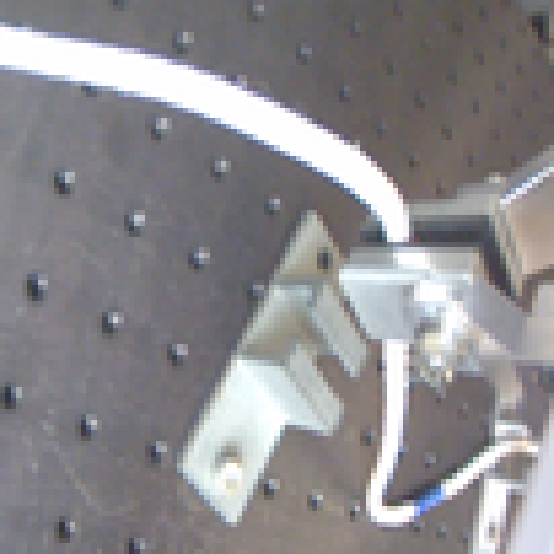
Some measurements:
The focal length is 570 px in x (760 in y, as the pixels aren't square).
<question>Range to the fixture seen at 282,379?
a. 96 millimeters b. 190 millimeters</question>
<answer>b. 190 millimeters</answer>
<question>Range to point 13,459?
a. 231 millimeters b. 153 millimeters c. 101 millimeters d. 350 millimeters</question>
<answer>b. 153 millimeters</answer>
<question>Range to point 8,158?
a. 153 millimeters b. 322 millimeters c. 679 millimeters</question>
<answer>a. 153 millimeters</answer>
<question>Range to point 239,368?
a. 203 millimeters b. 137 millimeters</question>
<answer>a. 203 millimeters</answer>
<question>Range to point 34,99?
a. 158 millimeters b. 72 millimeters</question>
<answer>a. 158 millimeters</answer>
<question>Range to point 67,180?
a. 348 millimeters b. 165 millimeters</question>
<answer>b. 165 millimeters</answer>
